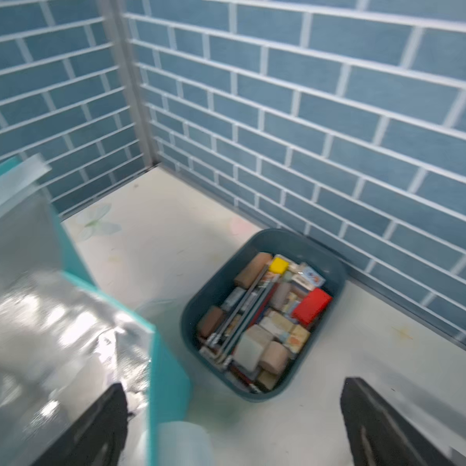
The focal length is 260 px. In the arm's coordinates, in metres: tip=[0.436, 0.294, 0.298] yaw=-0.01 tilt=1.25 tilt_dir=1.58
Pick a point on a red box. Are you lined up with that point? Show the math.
Red box: at (315, 301)
Going straight down, the gripper lands: below the picture
Offset right in the picture ≈ 0.122 m
Offset up in the picture ≈ 0.198 m
Picture right, in the arm's axes = (cos(yaw), sin(yaw)) = (cos(-0.01), sin(-0.01)) = (1.000, -0.010)
Picture up, in the arm's axes = (-sin(yaw), cos(yaw)) = (0.010, 1.000)
Move = offset right × picture right + offset up × picture up = 0.122 × (1.000, -0.010) + 0.198 × (0.010, 1.000) = (0.124, 0.197) m
Target = tip + move = (0.436, 0.294) + (0.124, 0.197) = (0.560, 0.491) m
Distance to move = √(0.124² + 0.197²) = 0.233 m
Lined up (within 0.02 m)? 0.233 ≥ 0.02, so no
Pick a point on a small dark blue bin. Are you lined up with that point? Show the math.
Small dark blue bin: at (277, 241)
Going straight down, the gripper lands: below the picture
Offset right in the picture ≈ 0.072 m
Offset up in the picture ≈ 0.307 m
Picture right, in the arm's axes = (cos(yaw), sin(yaw)) = (cos(-0.01), sin(-0.01)) = (1.000, -0.010)
Picture up, in the arm's axes = (-sin(yaw), cos(yaw)) = (0.010, 1.000)
Move = offset right × picture right + offset up × picture up = 0.072 × (1.000, -0.010) + 0.307 × (0.010, 1.000) = (0.075, 0.306) m
Target = tip + move = (0.436, 0.294) + (0.075, 0.306) = (0.511, 0.600) m
Distance to move = √(0.075² + 0.306²) = 0.315 m
Lined up (within 0.02 m)? 0.315 ≥ 0.02, so no
